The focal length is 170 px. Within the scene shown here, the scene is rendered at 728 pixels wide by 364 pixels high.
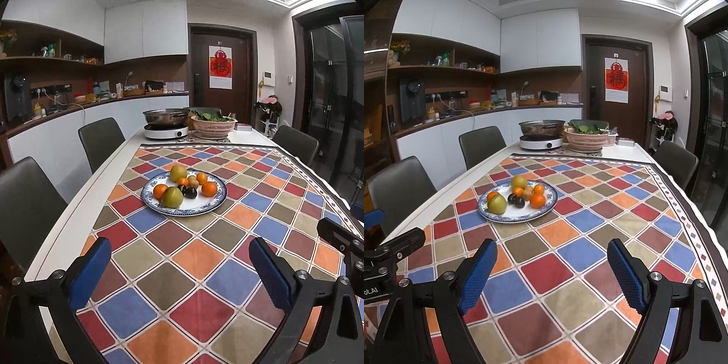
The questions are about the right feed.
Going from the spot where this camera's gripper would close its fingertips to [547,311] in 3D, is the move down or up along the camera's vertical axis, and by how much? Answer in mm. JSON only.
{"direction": "down", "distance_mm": 134}

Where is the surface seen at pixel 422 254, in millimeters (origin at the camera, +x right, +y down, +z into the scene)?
(-270, 149, 277)

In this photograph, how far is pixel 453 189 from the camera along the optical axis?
1.798 ft

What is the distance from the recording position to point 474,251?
30.0cm

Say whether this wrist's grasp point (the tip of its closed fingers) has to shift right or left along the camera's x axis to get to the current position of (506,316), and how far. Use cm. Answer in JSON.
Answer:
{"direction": "left", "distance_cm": 6.3}

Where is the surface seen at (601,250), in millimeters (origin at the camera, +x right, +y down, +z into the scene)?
(104, 127, 290)

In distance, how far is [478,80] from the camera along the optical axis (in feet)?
5.990

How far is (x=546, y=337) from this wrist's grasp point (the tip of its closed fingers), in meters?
0.154

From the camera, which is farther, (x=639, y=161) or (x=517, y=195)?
(x=639, y=161)

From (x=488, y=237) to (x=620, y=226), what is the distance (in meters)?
0.288

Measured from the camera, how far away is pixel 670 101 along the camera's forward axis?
166.0 centimetres

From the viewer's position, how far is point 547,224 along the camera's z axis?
37.2cm

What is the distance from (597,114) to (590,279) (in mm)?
2359

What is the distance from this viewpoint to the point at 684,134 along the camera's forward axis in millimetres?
1432

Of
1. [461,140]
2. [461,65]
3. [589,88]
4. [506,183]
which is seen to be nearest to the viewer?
[506,183]

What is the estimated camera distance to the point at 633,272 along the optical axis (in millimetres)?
74

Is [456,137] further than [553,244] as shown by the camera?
Yes

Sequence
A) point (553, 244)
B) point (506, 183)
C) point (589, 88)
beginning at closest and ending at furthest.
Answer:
point (553, 244)
point (506, 183)
point (589, 88)

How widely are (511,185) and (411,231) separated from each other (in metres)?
0.394

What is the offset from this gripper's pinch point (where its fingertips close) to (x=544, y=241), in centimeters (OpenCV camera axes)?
(-1.0, 7.1, 19.5)

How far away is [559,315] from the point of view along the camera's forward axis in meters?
0.184

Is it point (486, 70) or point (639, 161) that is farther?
point (486, 70)

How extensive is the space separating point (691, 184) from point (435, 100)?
2800mm

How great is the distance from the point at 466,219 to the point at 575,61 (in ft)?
6.374

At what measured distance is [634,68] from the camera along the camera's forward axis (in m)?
1.785

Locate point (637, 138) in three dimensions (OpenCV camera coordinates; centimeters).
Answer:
(131.3, -65.0, 220.1)

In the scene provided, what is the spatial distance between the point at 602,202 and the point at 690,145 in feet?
5.629
